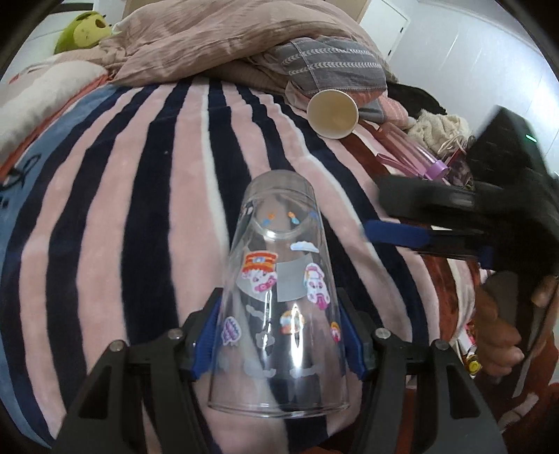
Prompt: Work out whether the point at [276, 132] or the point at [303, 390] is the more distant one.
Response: point at [276, 132]

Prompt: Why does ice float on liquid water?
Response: Ice floats because water expands as it freezes, making ice less dense than liquid water.

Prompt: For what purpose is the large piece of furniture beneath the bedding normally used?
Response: Sleeping or resting

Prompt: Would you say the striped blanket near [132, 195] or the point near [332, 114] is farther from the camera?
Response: point near [332, 114]

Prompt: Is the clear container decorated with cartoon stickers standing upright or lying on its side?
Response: Lying on its side

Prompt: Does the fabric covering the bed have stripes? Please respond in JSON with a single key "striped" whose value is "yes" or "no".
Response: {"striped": "yes"}

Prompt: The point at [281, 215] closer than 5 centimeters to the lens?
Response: no

